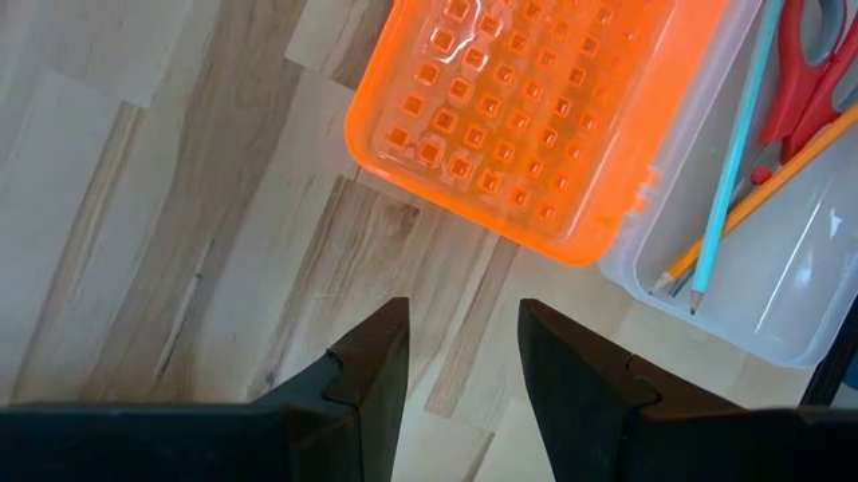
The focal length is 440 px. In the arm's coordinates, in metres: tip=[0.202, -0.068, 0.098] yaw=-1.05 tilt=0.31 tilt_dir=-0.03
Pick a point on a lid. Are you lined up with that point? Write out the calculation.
Lid: at (519, 95)
Going straight down, the gripper lands at: (415, 264)
Gap right in the picture ≈ 0.052 m
Gap up in the picture ≈ 0.085 m
Picture right, in the arm's axes = (cos(yaw), sin(yaw)) = (cos(-1.05), sin(-1.05)) = (0.498, -0.867)
Picture up, in the arm's axes = (-sin(yaw), cos(yaw)) = (0.867, 0.498)
Move = gap right × picture right + gap up × picture up = 0.052 × (0.498, -0.867) + 0.085 × (0.867, 0.498) = (0.100, -0.003) m
Target = tip + move = (0.202, -0.068) + (0.100, -0.003) = (0.302, -0.071) m
Length of the move = √(0.100² + (-0.003)²) = 0.100 m
Lined up (within 0.02 m)? 0.100 ≥ 0.02, so no
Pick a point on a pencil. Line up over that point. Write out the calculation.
Pencil: at (764, 42)
Going straight down, the gripper lands at: (415, 264)
Gap right in the picture ≈ 0.181 m
Gap up in the picture ≈ 0.115 m
Picture right, in the arm's axes = (cos(yaw), sin(yaw)) = (cos(-1.05), sin(-1.05)) = (0.498, -0.867)
Picture up, in the arm's axes = (-sin(yaw), cos(yaw)) = (0.867, 0.498)
Move = gap right × picture right + gap up × picture up = 0.181 × (0.498, -0.867) + 0.115 × (0.867, 0.498) = (0.190, -0.100) m
Target = tip + move = (0.202, -0.068) + (0.190, -0.100) = (0.392, -0.168) m
Length of the move = √(0.190² + (-0.100)²) = 0.215 m
Lined up before moving (within 0.02 m)? 0.215 ≥ 0.02, so no
